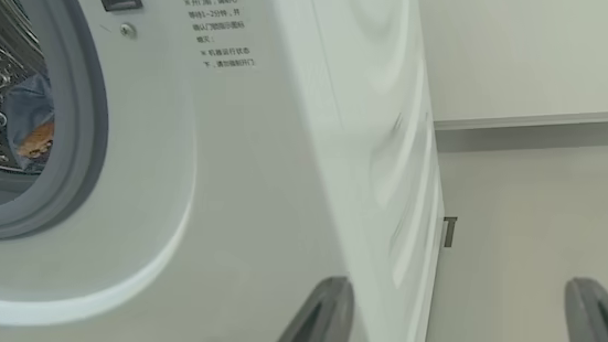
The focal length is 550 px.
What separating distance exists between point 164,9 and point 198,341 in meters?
0.266

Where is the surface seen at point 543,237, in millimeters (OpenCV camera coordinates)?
(358, 97, 763)

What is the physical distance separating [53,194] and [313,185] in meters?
0.197

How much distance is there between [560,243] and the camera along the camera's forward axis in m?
0.740

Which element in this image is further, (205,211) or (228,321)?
(228,321)

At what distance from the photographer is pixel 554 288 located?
0.662m

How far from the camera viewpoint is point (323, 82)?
0.351 meters

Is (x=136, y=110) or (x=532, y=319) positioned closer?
(x=136, y=110)

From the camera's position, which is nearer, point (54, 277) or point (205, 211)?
point (205, 211)

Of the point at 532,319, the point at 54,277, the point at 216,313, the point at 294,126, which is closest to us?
the point at 294,126

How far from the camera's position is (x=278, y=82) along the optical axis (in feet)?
1.051

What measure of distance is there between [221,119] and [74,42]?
0.095m

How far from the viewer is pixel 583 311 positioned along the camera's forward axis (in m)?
0.084

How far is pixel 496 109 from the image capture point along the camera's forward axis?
96.3 cm

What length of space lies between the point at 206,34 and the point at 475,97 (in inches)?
29.14

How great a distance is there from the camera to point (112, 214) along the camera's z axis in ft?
1.418

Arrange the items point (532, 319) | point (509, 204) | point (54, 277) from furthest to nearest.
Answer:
point (509, 204)
point (532, 319)
point (54, 277)

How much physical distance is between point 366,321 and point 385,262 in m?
0.074

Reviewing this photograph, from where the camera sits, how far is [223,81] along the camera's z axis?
329mm

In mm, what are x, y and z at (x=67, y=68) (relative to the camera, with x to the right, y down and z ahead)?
(-138, -59, 371)

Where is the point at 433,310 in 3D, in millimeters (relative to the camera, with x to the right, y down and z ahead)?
(167, 184, 687)

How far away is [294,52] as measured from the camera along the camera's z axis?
0.314 m

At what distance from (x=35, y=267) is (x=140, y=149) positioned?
172mm
